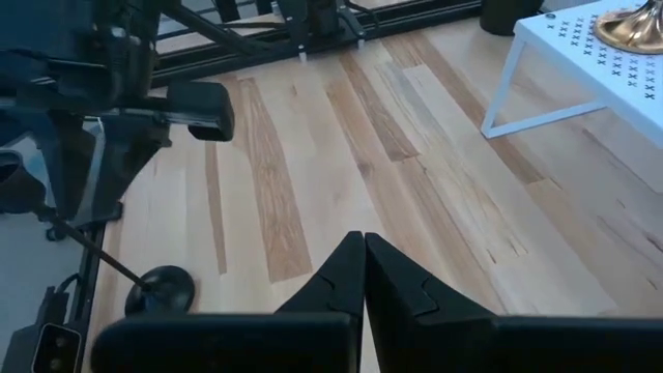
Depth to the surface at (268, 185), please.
17 in
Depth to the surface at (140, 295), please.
13 in
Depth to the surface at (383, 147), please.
18 in
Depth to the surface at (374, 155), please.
18 in
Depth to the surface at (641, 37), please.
11 in
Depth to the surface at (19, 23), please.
7 in
